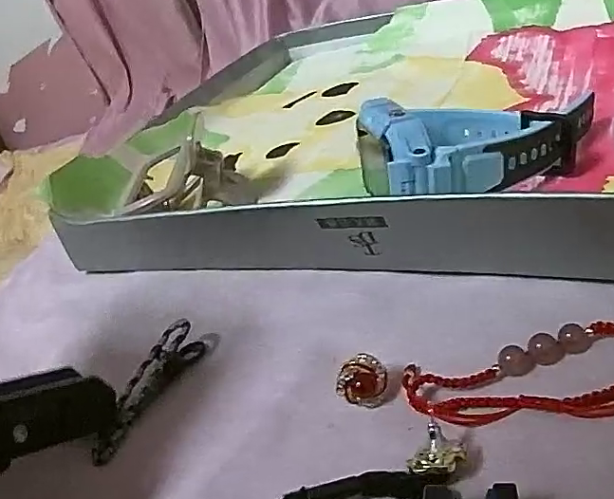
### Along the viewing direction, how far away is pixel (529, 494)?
About 11.5cm

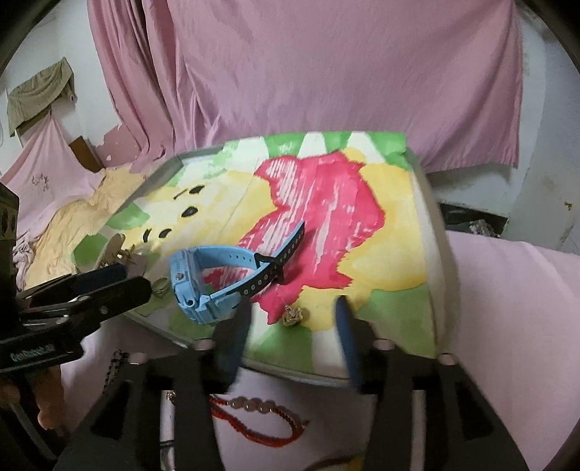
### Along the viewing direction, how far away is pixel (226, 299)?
About 13.2cm

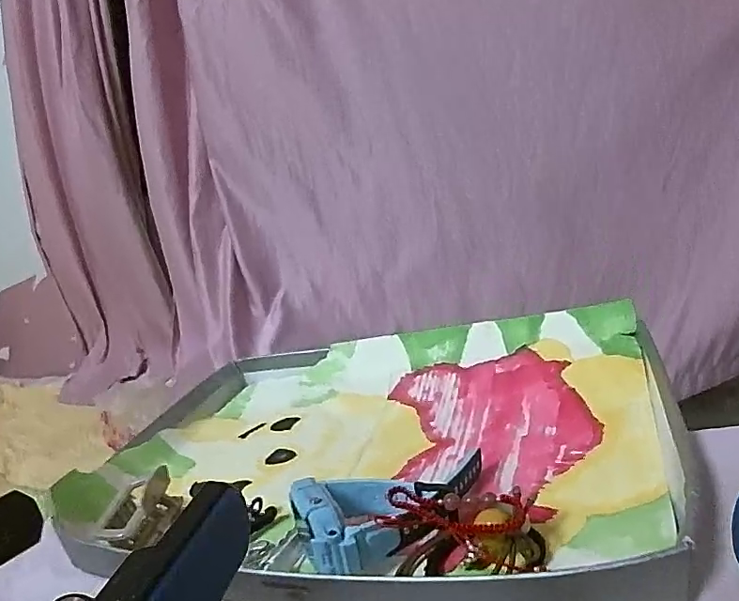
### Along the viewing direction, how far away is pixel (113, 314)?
About 170.8cm

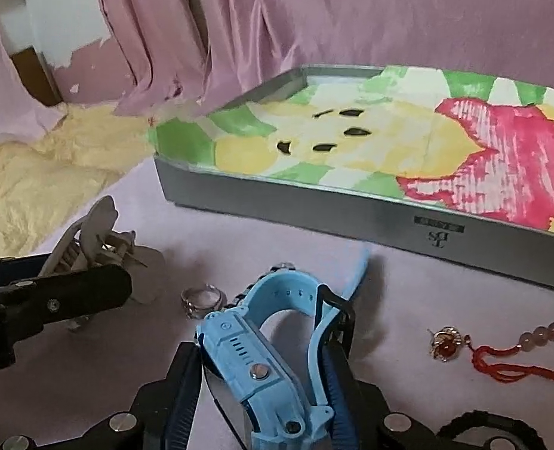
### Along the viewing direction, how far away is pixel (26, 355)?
About 15.9cm

